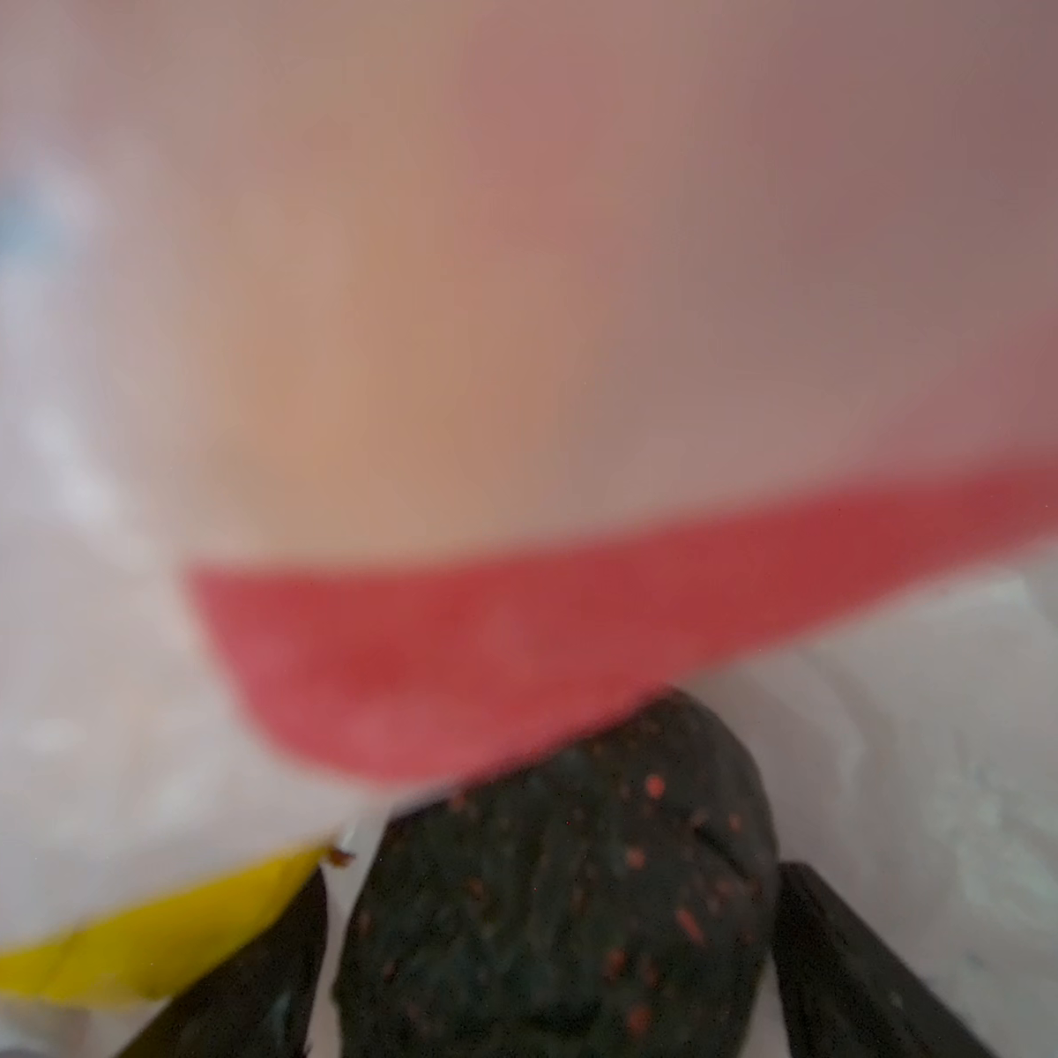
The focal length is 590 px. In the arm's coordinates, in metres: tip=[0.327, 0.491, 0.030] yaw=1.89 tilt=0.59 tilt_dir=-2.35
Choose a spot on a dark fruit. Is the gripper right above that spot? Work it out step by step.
Dark fruit: pixel (563, 915)
Going straight down, the gripper lands at: (543, 901)
Gap right in the image ≈ 0.010 m
Gap up in the image ≈ 0.010 m, ignoring height (the point only appears below the landing spot because of the viewpoint)
Image right, in the arm's axes = (cos(yaw), sin(yaw)) = (cos(1.89), sin(1.89)) = (-0.314, 0.949)
Image up, in the arm's axes = (-sin(yaw), cos(yaw)) = (-0.949, -0.314)
Move = gap right · image right + gap up · image up = 0.010 · (-0.314, 0.949) + 0.010 · (-0.949, -0.314) = (-0.013, 0.006) m
Goal = tip + move = (0.327, 0.491) + (-0.013, 0.006) = (0.314, 0.497) m
Length of the move = √((-0.013)² + 0.006²) = 0.014 m
Lined up (within 0.02 m)? 0.014 < 0.02, so yes
